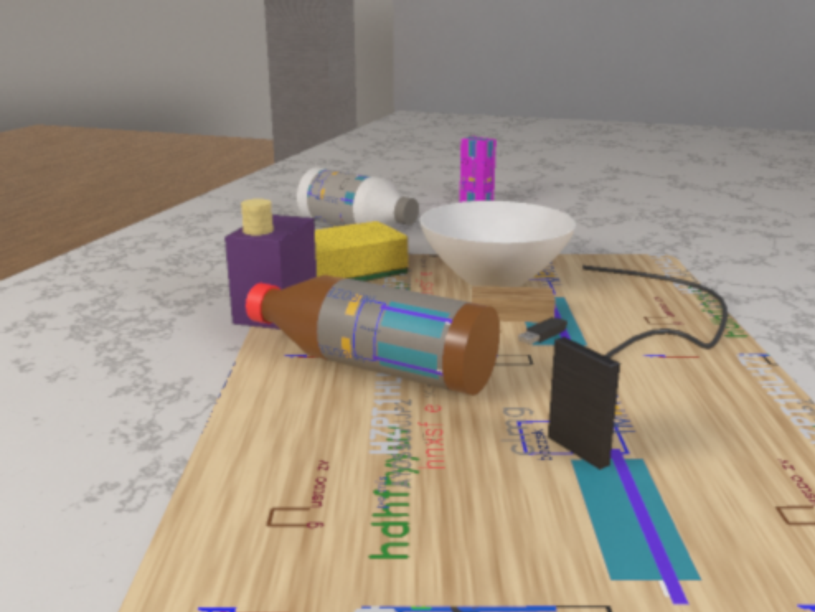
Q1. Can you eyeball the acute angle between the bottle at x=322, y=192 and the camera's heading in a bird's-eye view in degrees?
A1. Approx. 54 deg.

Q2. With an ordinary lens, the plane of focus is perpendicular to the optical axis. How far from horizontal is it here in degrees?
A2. Approx. 69 deg.

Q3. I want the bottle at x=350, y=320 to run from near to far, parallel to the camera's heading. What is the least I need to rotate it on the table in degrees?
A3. Approx. 61 deg.

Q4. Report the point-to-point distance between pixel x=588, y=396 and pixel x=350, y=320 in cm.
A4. Approx. 18 cm.

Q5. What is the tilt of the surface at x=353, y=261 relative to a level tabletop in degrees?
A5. Approx. 90 deg.

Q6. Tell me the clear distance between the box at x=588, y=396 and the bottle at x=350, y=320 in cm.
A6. Approx. 6 cm.

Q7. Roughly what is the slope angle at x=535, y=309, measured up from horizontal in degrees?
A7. Approx. 88 deg.

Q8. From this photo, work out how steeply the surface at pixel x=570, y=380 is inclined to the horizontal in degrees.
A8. Approx. 90 deg.

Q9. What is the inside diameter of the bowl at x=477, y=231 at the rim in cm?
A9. Approx. 14 cm.

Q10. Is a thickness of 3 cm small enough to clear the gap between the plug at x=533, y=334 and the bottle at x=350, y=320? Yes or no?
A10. Yes.

